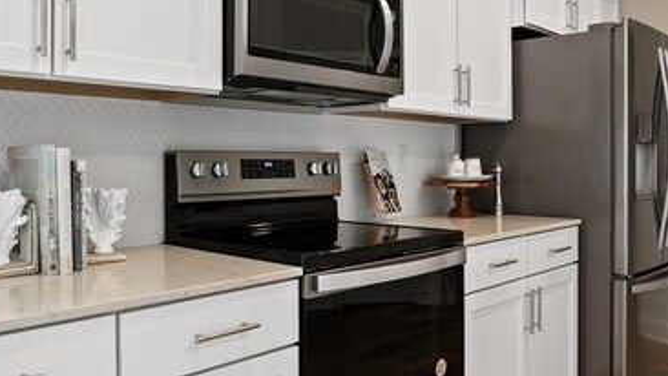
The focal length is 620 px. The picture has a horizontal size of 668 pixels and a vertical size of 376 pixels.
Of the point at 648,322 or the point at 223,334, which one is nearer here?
the point at 223,334

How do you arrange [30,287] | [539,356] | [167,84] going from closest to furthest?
[30,287] < [167,84] < [539,356]

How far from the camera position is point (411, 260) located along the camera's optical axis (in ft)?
5.83

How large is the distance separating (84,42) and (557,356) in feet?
7.27

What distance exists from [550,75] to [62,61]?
7.38 ft

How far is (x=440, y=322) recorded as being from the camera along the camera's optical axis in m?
1.92

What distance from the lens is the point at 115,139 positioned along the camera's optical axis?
5.78ft

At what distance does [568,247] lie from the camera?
2736mm

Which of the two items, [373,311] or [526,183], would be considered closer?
[373,311]

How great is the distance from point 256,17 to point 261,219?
71cm

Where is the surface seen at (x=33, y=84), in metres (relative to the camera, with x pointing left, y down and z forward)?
(0.75, -0.26, 1.51)

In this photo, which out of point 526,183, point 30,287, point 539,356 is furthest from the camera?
point 526,183

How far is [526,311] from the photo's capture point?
244 cm

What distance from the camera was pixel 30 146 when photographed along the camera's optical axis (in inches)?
57.3

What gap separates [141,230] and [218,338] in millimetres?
645

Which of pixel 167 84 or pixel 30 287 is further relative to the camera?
pixel 167 84

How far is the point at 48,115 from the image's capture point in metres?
1.62

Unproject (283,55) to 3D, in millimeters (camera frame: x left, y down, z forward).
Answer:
(140, -366, 1706)

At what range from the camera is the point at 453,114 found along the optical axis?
259 cm

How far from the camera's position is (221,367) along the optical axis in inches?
51.7

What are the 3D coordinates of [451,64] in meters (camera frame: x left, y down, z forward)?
(-0.48, -0.51, 2.57)

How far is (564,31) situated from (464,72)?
86 centimetres

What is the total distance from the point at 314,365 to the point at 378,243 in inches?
14.4
